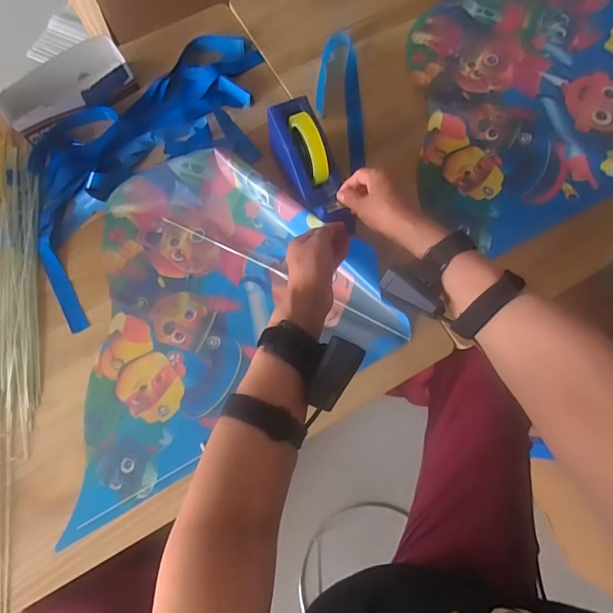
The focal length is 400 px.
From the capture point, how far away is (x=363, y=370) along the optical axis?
61.0 cm

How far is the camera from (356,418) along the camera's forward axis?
108.2 cm

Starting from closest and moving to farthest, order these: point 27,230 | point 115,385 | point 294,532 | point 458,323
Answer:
1. point 458,323
2. point 115,385
3. point 27,230
4. point 294,532

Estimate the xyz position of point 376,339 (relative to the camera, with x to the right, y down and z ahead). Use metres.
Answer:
(0.108, 0.051, 0.619)

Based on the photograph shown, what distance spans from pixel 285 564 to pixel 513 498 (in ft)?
2.133

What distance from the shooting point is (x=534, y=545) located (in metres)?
0.537

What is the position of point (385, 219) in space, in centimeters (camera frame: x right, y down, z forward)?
(9.0, -9.9, 45.9)

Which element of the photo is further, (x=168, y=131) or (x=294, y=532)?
(x=294, y=532)

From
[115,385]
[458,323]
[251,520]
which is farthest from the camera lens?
[115,385]

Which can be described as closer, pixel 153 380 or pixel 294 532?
pixel 153 380

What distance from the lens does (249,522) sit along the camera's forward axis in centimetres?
29.4

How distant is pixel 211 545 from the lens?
0.277 meters

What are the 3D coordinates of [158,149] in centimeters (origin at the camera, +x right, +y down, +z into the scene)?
(-25.7, -27.2, 69.9)

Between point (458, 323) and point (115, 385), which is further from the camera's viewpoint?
point (115, 385)

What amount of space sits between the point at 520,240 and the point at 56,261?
2.476 ft

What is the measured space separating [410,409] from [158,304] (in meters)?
0.703

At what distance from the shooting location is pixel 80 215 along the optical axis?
2.179 ft

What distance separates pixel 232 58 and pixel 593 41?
2.267 ft

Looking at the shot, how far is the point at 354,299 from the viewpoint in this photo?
623 mm

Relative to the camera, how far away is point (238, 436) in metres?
0.324

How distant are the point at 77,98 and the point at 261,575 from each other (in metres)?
0.746

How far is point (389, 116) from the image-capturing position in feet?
2.334

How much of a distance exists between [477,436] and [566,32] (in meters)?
0.787
